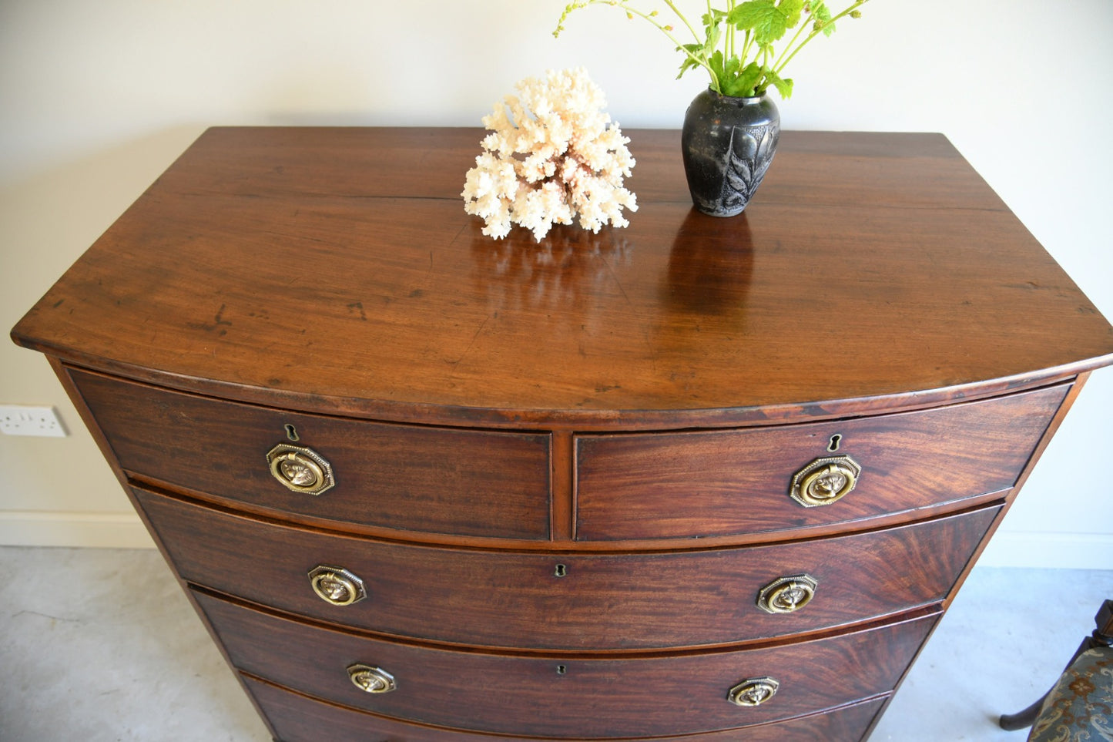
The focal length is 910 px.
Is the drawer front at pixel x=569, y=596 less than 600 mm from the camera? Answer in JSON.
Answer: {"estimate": false}
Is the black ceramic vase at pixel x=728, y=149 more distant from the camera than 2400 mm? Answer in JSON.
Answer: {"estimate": false}
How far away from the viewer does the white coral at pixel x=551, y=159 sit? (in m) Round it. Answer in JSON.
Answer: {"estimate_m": 1.03}
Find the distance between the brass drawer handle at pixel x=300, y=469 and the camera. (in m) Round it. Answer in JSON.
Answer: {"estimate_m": 0.95}
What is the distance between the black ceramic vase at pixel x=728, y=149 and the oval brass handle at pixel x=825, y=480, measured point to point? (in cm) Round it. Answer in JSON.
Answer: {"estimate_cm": 38}
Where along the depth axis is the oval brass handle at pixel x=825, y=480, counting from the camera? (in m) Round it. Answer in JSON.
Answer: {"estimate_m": 0.93}
